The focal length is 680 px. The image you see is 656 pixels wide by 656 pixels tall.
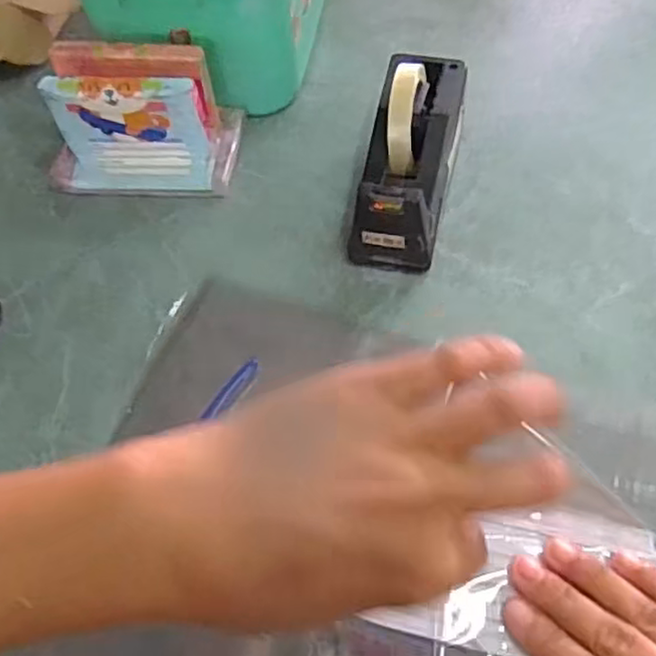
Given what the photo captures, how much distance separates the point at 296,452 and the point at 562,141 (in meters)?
0.61

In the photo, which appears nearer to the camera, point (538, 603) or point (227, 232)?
point (538, 603)

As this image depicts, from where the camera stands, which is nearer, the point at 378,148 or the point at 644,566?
the point at 644,566

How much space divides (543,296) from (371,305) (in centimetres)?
15.5

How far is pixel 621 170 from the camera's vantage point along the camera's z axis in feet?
2.19

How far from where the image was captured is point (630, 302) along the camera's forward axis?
23.12 inches

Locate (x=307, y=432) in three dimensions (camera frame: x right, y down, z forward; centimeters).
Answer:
(-0.6, 3.0, 20.3)

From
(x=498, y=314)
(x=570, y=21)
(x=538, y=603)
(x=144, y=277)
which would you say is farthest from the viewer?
(x=570, y=21)

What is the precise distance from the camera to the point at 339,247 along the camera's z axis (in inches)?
26.16

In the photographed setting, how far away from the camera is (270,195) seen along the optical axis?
71.1cm

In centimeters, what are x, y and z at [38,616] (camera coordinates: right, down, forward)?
(-7.6, 7.5, 18.9)

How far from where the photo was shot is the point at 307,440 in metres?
0.20

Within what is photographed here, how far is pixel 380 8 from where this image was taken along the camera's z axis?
0.87 meters

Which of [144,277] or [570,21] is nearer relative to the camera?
[144,277]

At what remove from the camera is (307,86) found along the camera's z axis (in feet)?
2.63

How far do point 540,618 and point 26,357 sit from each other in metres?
0.50

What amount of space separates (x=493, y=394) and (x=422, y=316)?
407 mm

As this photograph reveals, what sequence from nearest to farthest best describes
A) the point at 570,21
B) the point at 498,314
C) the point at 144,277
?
1. the point at 498,314
2. the point at 144,277
3. the point at 570,21

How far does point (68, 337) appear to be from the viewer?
0.63 m

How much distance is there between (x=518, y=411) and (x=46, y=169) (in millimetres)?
696

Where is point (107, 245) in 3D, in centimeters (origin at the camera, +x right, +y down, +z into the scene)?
(-22.1, -8.4, 69.6)

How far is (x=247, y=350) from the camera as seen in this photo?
1.971 feet

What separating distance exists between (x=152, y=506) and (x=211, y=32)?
2.004ft
